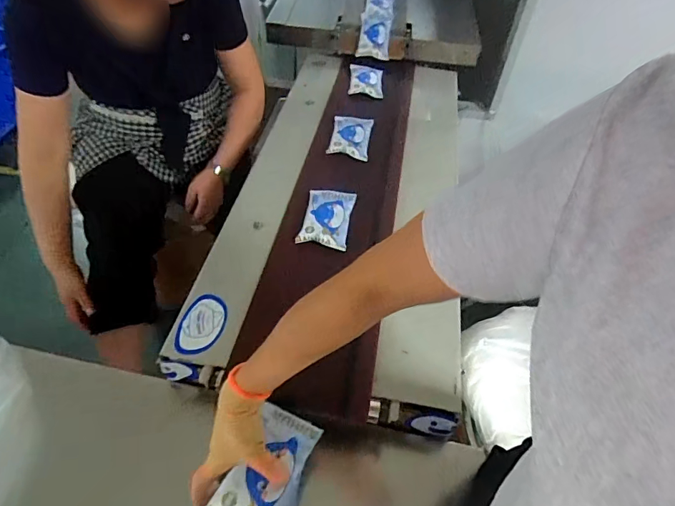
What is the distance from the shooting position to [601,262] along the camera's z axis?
8.03 inches

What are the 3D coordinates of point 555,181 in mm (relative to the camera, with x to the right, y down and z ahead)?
(110, -36, 221)

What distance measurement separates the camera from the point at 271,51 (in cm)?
121.2

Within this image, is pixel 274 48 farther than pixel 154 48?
Yes

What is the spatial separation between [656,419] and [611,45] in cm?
121.2

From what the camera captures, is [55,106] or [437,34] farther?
[437,34]

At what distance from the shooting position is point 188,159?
3.676 feet

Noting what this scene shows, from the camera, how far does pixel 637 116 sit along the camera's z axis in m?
0.188

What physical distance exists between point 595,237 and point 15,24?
3.387 feet

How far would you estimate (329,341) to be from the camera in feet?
1.461

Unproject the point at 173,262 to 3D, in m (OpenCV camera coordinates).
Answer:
(-0.460, 0.027, 1.232)

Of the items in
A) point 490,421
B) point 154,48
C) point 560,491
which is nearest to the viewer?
point 560,491

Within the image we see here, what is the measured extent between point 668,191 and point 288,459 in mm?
477

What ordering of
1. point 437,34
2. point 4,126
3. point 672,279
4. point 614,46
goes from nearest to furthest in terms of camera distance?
1. point 672,279
2. point 614,46
3. point 437,34
4. point 4,126

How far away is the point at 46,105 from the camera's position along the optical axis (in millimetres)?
831

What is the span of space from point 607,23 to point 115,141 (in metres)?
1.212

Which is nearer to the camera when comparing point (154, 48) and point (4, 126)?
point (154, 48)

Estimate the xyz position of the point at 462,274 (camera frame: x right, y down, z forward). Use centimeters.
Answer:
(8.5, 1.4, 29.9)

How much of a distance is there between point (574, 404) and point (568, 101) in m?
1.166

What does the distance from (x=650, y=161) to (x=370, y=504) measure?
0.935 metres

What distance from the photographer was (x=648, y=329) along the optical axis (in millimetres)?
181

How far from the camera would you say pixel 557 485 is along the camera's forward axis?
0.201 metres

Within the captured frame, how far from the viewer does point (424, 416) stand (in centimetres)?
61.3
